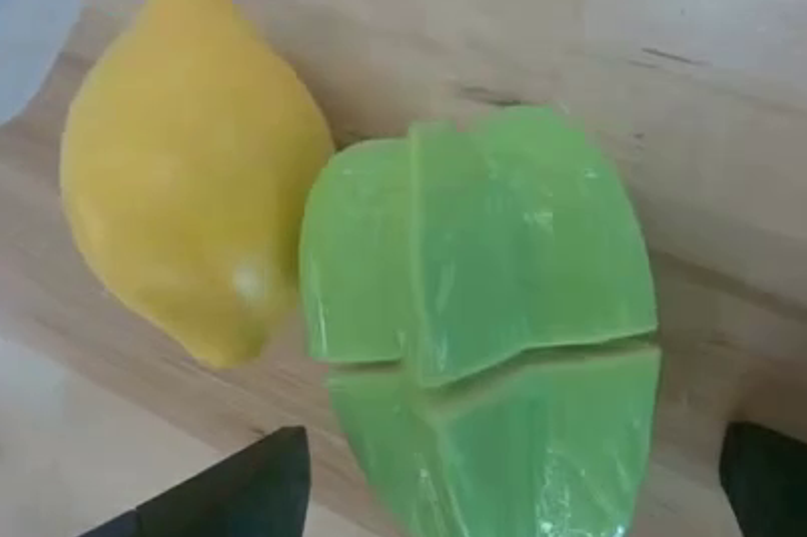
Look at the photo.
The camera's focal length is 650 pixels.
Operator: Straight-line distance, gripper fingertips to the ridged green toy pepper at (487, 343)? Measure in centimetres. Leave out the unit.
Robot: 3.5
